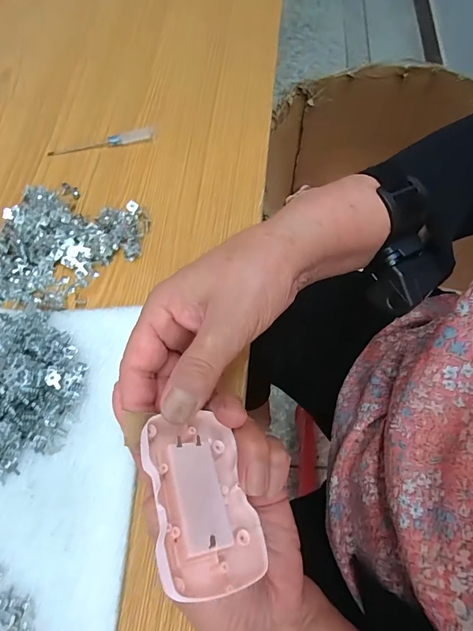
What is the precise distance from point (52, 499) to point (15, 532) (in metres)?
0.033

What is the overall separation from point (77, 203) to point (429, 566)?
430 millimetres

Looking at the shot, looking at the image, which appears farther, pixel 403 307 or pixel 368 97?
pixel 368 97

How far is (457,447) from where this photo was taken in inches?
9.59

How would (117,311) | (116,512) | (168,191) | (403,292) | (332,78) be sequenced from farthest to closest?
(332,78), (168,191), (117,311), (116,512), (403,292)

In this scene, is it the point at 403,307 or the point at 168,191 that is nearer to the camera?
the point at 403,307

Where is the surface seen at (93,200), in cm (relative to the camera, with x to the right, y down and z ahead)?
(-14.8, -11.9, 40.3)

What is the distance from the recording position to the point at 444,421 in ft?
0.860

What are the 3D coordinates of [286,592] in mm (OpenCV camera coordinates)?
(28, 154, 216)

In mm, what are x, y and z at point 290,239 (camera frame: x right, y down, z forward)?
(31, -44, 223)

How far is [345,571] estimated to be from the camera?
0.326 metres

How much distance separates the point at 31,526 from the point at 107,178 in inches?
12.94

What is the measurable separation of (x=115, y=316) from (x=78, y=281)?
0.059 metres

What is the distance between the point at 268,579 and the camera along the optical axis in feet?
0.711

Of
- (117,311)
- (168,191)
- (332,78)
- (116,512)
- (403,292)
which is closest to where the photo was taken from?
(403,292)

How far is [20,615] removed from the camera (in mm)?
261

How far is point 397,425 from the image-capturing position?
285 mm

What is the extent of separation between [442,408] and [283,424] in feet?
2.669

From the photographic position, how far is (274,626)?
0.210m

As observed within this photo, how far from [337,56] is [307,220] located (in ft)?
5.514

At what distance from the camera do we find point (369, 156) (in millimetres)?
1104

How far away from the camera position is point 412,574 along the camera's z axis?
0.255 meters

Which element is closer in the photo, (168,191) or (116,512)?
(116,512)
